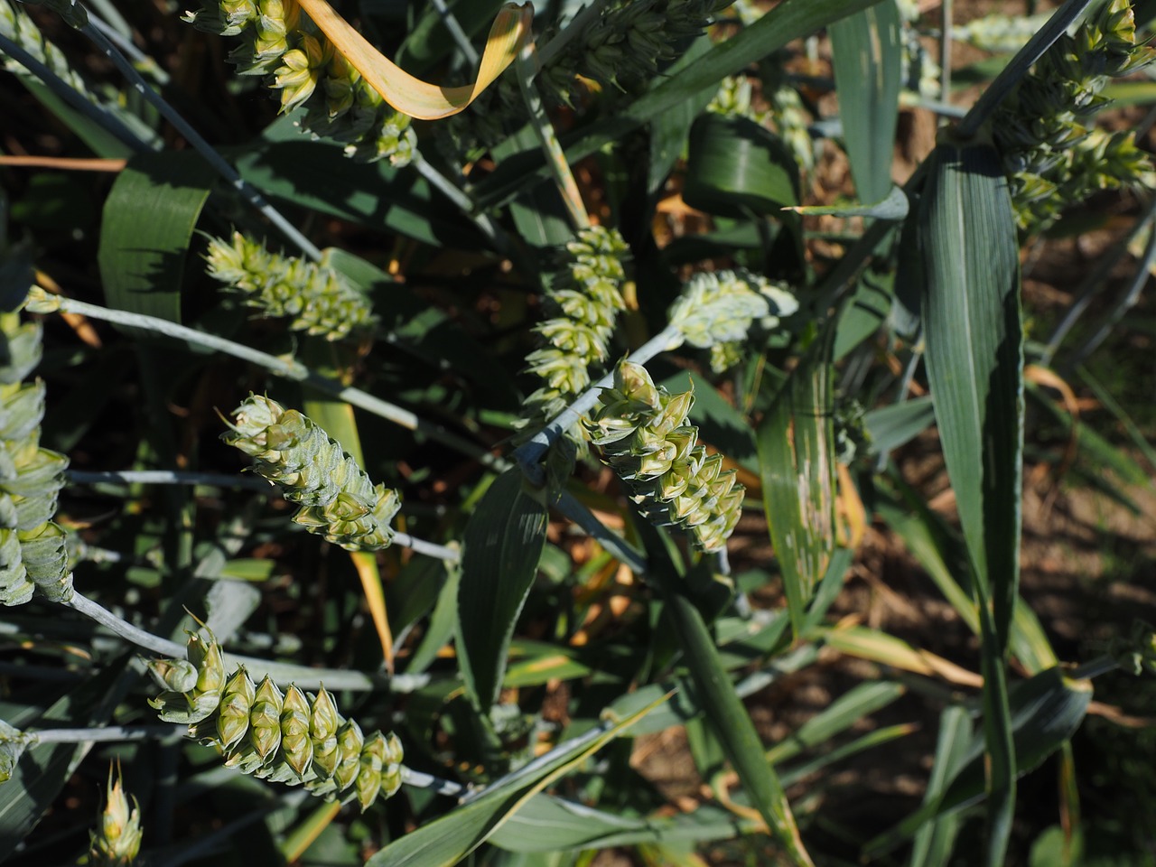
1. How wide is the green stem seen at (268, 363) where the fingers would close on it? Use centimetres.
about 0.3 centimetres
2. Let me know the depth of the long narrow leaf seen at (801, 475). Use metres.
about 0.368 metres
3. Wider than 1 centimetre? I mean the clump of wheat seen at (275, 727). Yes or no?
yes
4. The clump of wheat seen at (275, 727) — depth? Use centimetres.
about 25.9 centimetres
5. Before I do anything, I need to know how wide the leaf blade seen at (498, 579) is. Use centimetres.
about 2.1 centimetres
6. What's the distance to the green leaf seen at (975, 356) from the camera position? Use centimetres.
about 34.0 centimetres
